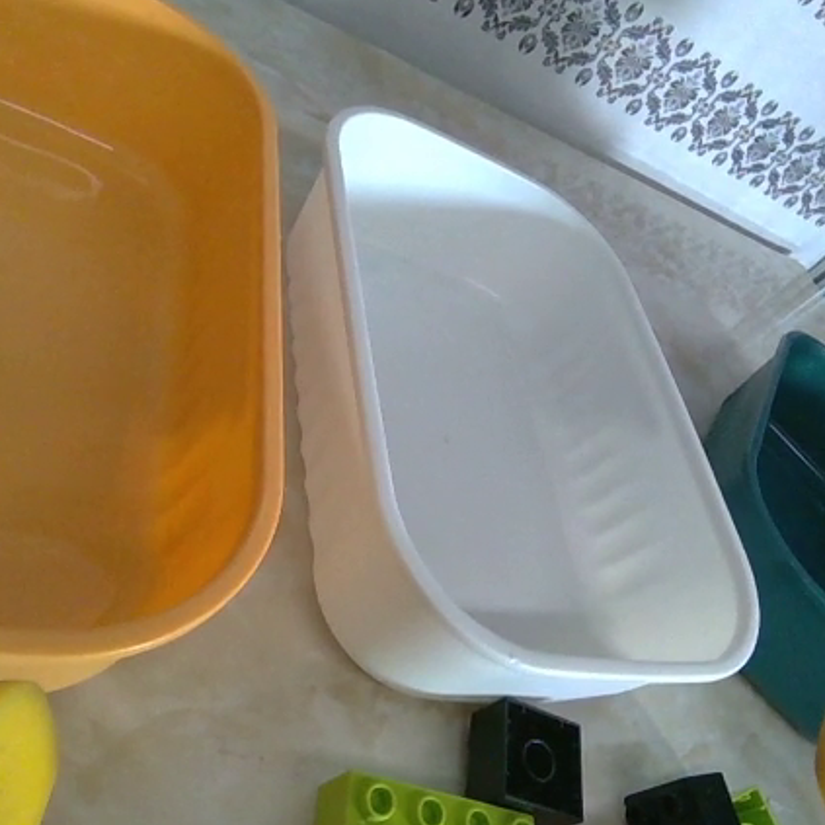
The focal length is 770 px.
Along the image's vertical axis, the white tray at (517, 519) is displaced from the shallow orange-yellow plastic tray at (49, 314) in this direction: down.
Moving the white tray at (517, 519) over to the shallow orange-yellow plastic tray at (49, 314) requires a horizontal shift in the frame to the left.
